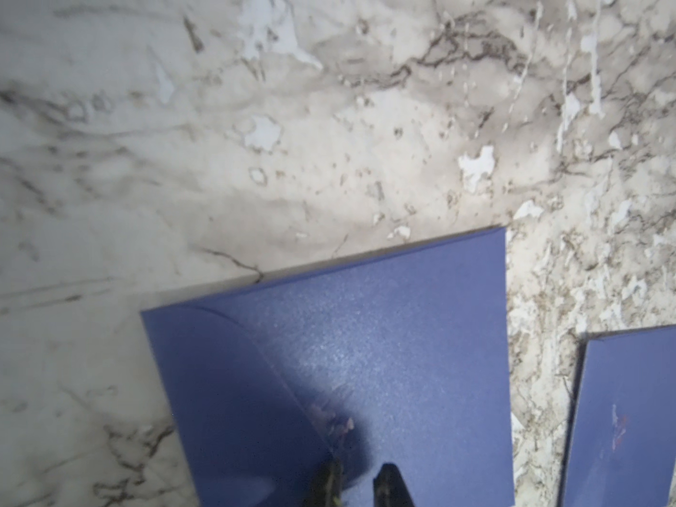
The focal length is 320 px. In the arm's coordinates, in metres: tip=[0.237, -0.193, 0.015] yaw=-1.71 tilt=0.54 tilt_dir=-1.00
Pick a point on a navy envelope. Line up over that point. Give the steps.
Navy envelope: pixel (352, 362)
Going straight down, the gripper lands at: (347, 467)
Offset right in the picture ≈ 0.002 m
Offset up in the picture ≈ 0.031 m
Picture right, in the arm's axes = (cos(yaw), sin(yaw)) = (cos(-1.71), sin(-1.71)) = (-0.139, -0.990)
Picture up, in the arm's axes = (-sin(yaw), cos(yaw)) = (0.990, -0.139)
Move = offset right · picture right + offset up · picture up = 0.002 · (-0.139, -0.990) + 0.031 · (0.990, -0.139) = (0.030, -0.006) m
Goal = tip + move = (0.237, -0.193) + (0.030, -0.006) = (0.267, -0.199) m
Length of the move = √(0.030² + (-0.006)²) = 0.031 m
Already lined up (within 0.02 m)? 0.031 ≥ 0.02, so no
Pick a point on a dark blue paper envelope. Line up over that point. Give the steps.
Dark blue paper envelope: pixel (640, 366)
Going straight down, the gripper lands at: (347, 467)
Offset right in the picture ≈ 0.156 m
Offset up in the picture ≈ 0.008 m
Picture right, in the arm's axes = (cos(yaw), sin(yaw)) = (cos(-1.71), sin(-1.71)) = (-0.139, -0.990)
Picture up, in the arm's axes = (-sin(yaw), cos(yaw)) = (0.990, -0.139)
Move = offset right · picture right + offset up · picture up = 0.156 · (-0.139, -0.990) + 0.008 · (0.990, -0.139) = (-0.014, -0.156) m
Goal = tip + move = (0.237, -0.193) + (-0.014, -0.156) = (0.223, -0.349) m
Length of the move = √((-0.014)² + (-0.156)²) = 0.157 m
Already lined up (within 0.02 m)? 0.157 ≥ 0.02, so no
